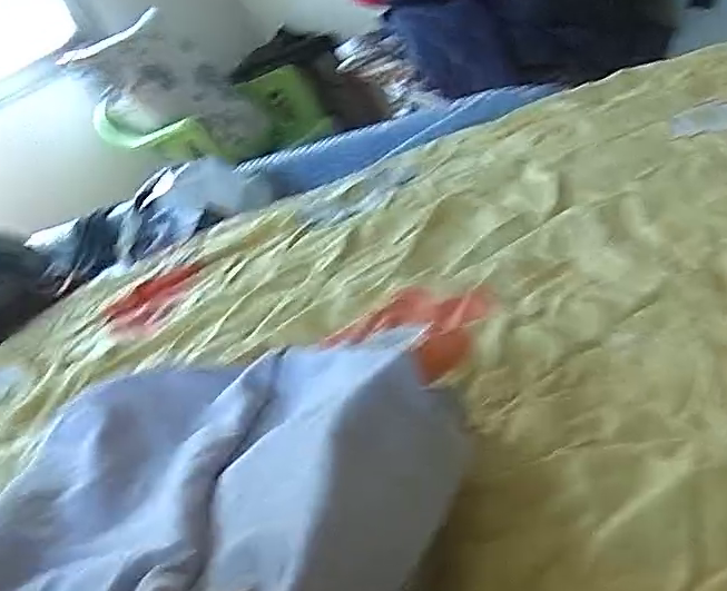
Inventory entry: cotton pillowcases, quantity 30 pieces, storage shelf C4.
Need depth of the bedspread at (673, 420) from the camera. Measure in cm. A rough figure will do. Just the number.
25
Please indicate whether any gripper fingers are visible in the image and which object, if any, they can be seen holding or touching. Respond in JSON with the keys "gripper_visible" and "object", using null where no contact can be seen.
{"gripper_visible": false, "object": null}
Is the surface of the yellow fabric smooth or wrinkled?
Wrinkled.
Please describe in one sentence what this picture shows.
The picture is a tilted, somewhat blurred view of a yellow fabric surface with orange-red patches, with a pale lilac-grey cloth in the foreground and assorted items, including something bright green, in the background.
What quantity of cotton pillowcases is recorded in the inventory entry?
30 pieces.
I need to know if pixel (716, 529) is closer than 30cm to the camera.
Yes.
